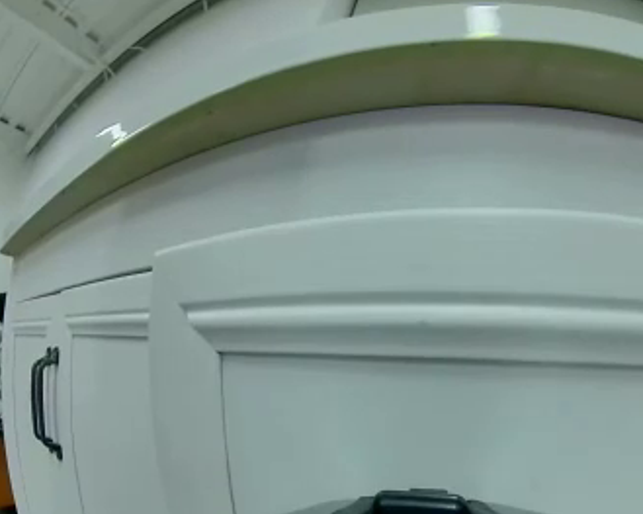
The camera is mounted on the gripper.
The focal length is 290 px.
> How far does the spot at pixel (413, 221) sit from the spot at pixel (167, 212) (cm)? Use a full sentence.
The segment joining the spot at pixel (167, 212) and the spot at pixel (413, 221) has a length of 20.3 centimetres.
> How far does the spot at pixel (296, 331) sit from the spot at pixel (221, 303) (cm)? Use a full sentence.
The segment joining the spot at pixel (221, 303) and the spot at pixel (296, 331) has a length of 3.9 centimetres.
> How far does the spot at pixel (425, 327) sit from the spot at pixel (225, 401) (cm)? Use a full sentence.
The segment joining the spot at pixel (225, 401) and the spot at pixel (425, 327) has a length of 9.6 centimetres.
